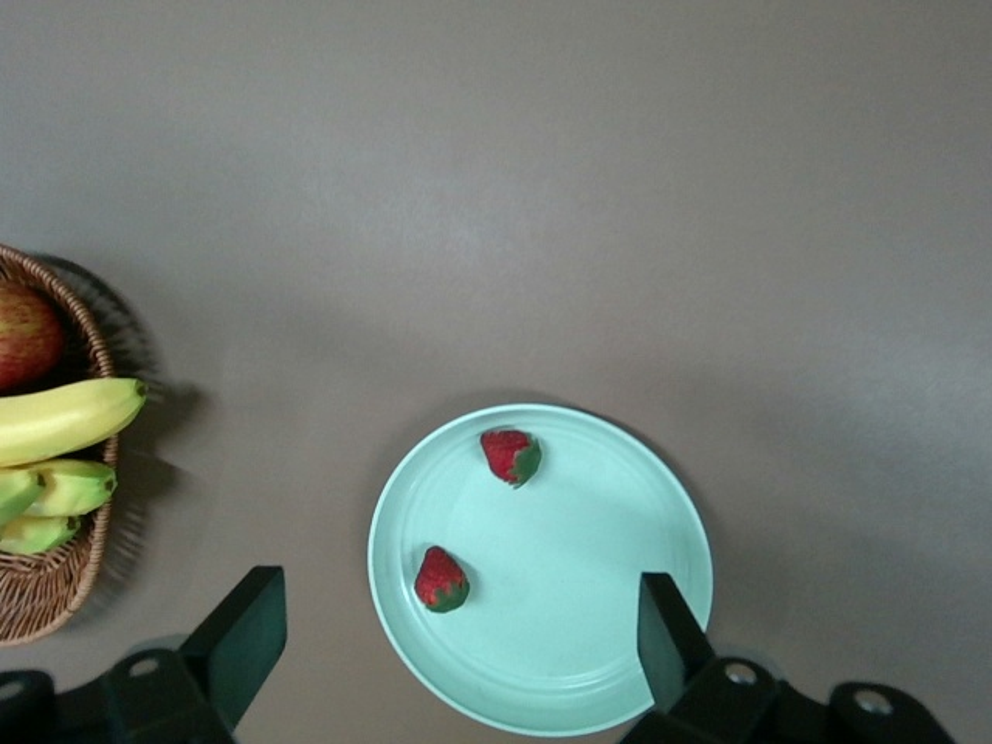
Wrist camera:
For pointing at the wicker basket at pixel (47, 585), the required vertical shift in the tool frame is down.
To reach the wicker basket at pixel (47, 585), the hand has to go left.
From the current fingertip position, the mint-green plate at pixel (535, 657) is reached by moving 3 cm to the right, 13 cm down and 19 cm forward.
